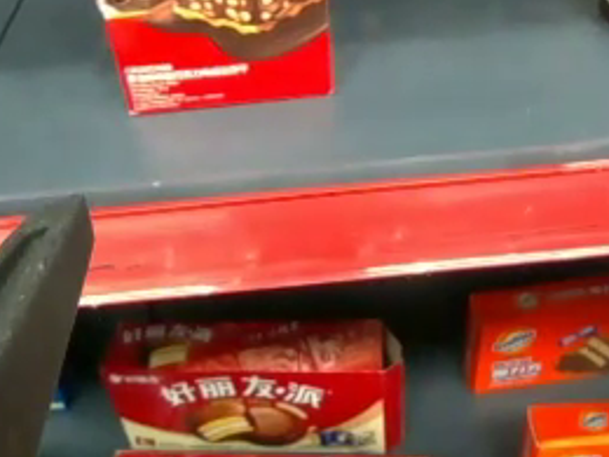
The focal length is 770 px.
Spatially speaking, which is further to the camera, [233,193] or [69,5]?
[69,5]

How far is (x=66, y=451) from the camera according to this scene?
705 millimetres

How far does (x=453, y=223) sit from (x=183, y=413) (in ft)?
1.352

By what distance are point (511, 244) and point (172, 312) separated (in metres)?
0.426

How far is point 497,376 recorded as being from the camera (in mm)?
710

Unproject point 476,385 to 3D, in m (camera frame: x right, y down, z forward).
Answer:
(0.163, 0.148, 0.714)

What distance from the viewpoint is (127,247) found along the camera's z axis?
12.40 inches

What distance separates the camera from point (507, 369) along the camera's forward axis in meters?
0.705

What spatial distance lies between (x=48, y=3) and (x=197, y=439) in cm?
38.7

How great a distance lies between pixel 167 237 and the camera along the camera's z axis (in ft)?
1.032

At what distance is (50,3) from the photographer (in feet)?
1.544

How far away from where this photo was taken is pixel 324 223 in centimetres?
31.4

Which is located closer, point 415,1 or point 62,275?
point 62,275

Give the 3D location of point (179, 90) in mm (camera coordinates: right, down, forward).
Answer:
(-56, -63, 354)

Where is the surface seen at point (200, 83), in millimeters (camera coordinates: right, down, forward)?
(-46, -66, 352)

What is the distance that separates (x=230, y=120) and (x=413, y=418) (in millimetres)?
436

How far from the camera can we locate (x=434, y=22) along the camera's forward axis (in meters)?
0.412

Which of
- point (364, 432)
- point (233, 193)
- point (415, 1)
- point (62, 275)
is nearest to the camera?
point (62, 275)

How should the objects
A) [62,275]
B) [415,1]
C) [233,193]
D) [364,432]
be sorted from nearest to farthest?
[62,275]
[233,193]
[415,1]
[364,432]

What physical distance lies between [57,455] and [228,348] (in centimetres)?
20.0

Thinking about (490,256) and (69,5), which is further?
(69,5)

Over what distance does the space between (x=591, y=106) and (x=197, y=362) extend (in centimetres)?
40.1

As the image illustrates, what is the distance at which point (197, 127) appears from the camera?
350 mm
